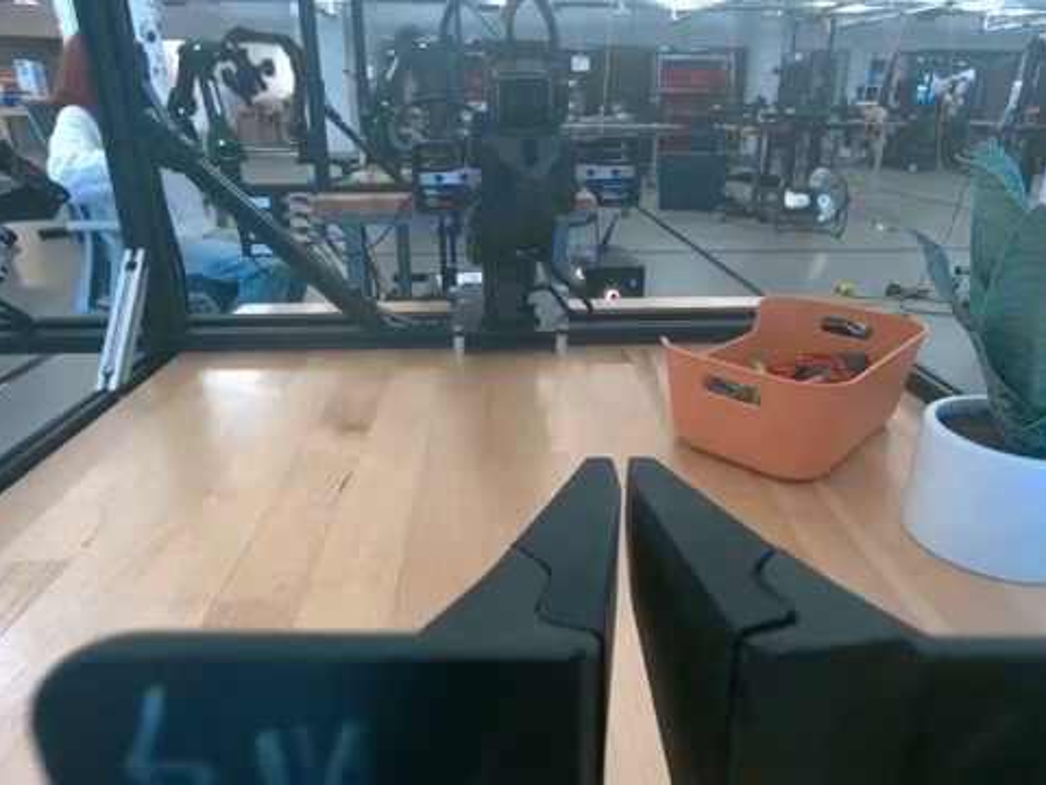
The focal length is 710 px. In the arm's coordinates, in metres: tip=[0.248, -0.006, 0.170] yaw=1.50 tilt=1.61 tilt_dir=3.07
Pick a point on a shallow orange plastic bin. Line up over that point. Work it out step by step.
Shallow orange plastic bin: at (785, 435)
Where the gripper would land: below the picture
Gap right in the picture ~ 0.148 m
Gap up in the picture ~ 0.342 m
Picture right, in the arm's axes = (cos(yaw), sin(yaw)) = (cos(1.50), sin(1.50)) = (0.071, 0.997)
Picture up, in the arm's axes = (-sin(yaw), cos(yaw)) = (-0.997, 0.071)
Move = gap right * picture right + gap up * picture up = 0.148 * (0.071, 0.997) + 0.342 * (-0.997, 0.071) = (-0.330, 0.172) m
New position = tip + move = (0.248, -0.006) + (-0.330, 0.172) = (-0.082, 0.166) m
Length of the move = sqrt((-0.330)**2 + 0.172**2) = 0.372 m
Already lined up (within 0.02 m)? 0.372 >= 0.02, so no
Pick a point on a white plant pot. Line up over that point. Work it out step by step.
White plant pot: at (1003, 511)
Where the gripper would land: below the picture
Gap right in the picture ~ 0.229 m
Gap up in the picture ~ 0.233 m
Picture right, in the arm's axes = (cos(yaw), sin(yaw)) = (cos(1.50), sin(1.50)) = (0.071, 0.997)
Picture up, in the arm's axes = (-sin(yaw), cos(yaw)) = (-0.997, 0.071)
Move = gap right * picture right + gap up * picture up = 0.229 * (0.071, 0.997) + 0.233 * (-0.997, 0.071) = (-0.216, 0.245) m
New position = tip + move = (0.248, -0.006) + (-0.216, 0.245) = (0.032, 0.239) m
Length of the move = sqrt((-0.216)**2 + 0.245**2) = 0.327 m
Already lined up (within 0.02 m)? 0.327 >= 0.02, so no
